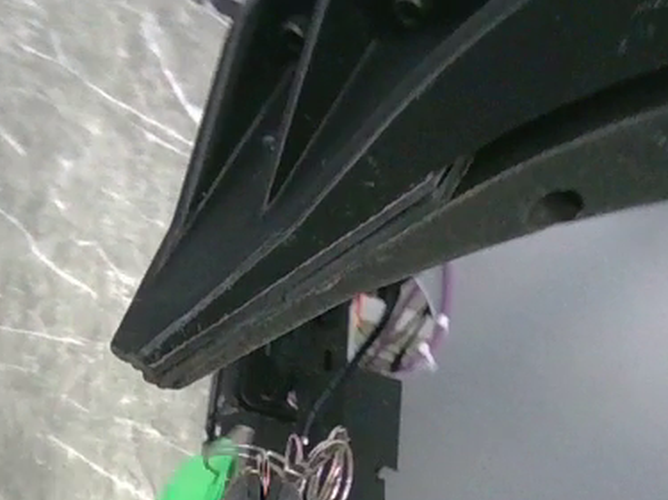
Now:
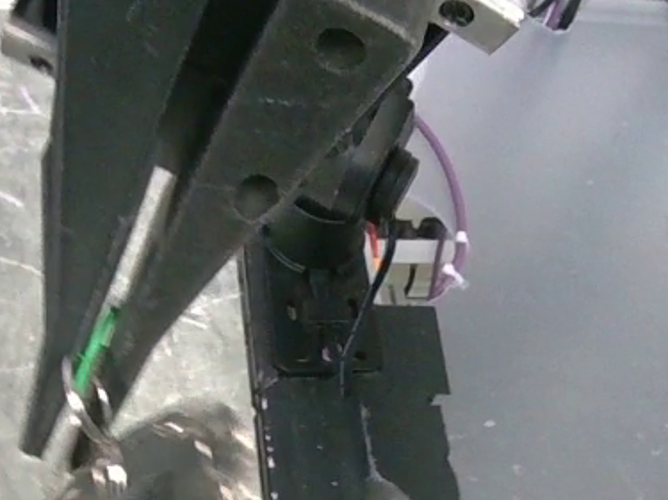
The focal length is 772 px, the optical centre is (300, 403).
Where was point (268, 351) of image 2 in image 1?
[234, 379]
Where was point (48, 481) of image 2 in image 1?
out of view
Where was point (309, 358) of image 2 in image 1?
[273, 397]
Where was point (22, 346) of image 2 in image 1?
out of view
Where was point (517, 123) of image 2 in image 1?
hidden
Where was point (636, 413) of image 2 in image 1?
out of view
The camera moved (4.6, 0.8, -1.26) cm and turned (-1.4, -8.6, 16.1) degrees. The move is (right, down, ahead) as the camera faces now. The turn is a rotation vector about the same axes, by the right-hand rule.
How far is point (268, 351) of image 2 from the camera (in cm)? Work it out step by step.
Same point in image 1: (234, 379)
Lens distortion: small
With the camera's turn undone = (234, 379) rotated by (1.4, 8.6, -16.1) degrees = (342, 363)
Shift in x = 342 - 268 = 74 px
Pixels from centre = 342 - 300 = 42 px
Depth = (focal length × move right - pixels from centre × move ahead) / shift = (772 × 4.6 - 42 × (-1.26)) / 74 = (3551.2 - (-52.92)) / 74 = 3604.12 / 74 = 48.7 cm
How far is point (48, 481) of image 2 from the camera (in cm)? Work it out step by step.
Same point in image 1: out of view, so can't triangulate
Depth by eye ≈ 43.2 cm
